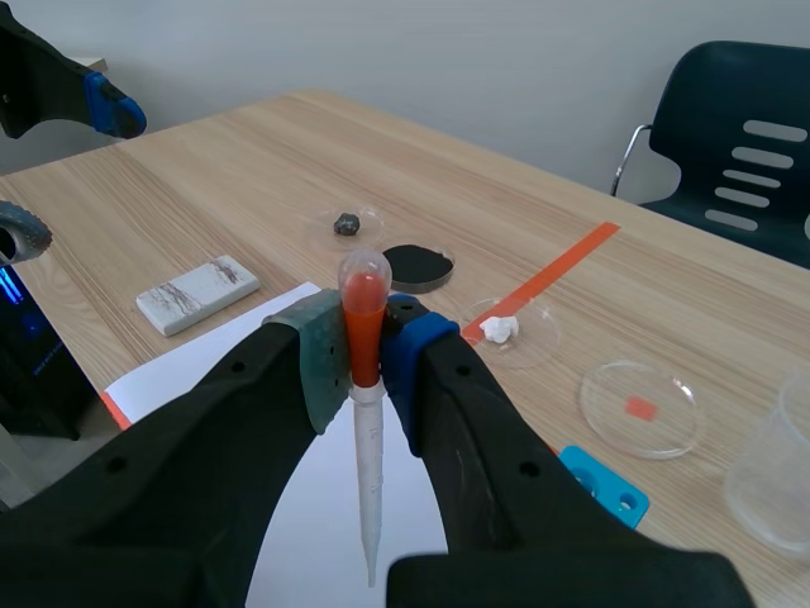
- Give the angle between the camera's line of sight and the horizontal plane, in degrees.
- About 41 degrees.
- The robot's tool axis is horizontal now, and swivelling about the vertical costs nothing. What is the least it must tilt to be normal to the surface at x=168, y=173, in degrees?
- About 90 degrees.
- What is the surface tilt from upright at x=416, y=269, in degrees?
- About 88 degrees.
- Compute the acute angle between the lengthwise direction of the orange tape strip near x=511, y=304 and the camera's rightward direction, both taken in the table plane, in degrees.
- About 44 degrees.
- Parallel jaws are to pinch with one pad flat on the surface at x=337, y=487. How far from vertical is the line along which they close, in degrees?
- About 0 degrees.
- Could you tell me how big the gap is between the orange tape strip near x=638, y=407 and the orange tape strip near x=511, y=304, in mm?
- About 129 millimeters.
